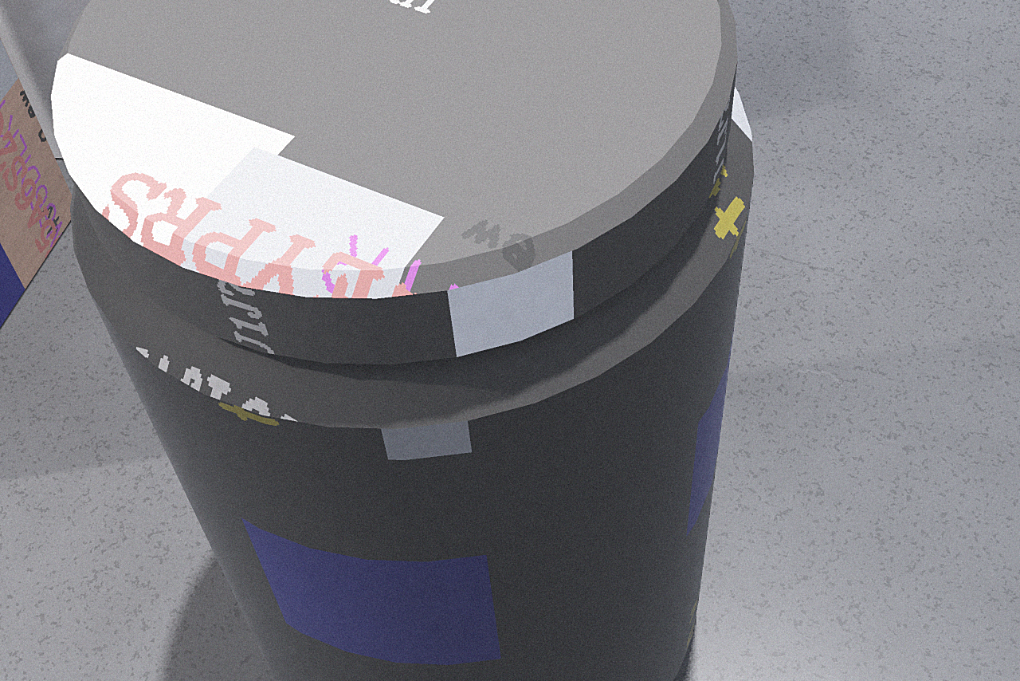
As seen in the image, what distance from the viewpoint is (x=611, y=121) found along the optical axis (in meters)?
0.14

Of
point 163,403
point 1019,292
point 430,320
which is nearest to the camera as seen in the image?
point 430,320

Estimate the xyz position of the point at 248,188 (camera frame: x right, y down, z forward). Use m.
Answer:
(-0.028, -0.016, 0.137)

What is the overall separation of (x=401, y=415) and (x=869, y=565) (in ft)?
0.51

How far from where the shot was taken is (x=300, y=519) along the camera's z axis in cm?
16.1

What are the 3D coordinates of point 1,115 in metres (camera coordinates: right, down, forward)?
(-0.120, -0.053, 0.302)

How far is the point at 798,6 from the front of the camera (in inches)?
14.91

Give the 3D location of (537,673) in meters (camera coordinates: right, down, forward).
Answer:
(0.004, 0.051, 0.197)

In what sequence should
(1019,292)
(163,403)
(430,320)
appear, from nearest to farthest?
(430,320) < (163,403) < (1019,292)

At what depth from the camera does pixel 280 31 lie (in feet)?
0.51

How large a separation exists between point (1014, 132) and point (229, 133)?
260 mm

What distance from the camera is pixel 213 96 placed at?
0.15m

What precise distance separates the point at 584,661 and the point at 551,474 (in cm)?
5.7

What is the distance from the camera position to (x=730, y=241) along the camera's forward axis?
0.509 feet

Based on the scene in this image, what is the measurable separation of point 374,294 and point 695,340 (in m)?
0.05

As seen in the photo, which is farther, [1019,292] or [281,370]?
[1019,292]

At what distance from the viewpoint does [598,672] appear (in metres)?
0.21

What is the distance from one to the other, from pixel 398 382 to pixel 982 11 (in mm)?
294

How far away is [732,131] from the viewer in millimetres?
164

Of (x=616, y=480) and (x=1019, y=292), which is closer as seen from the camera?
(x=616, y=480)

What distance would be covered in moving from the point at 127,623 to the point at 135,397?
5.9 centimetres

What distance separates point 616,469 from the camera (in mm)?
162
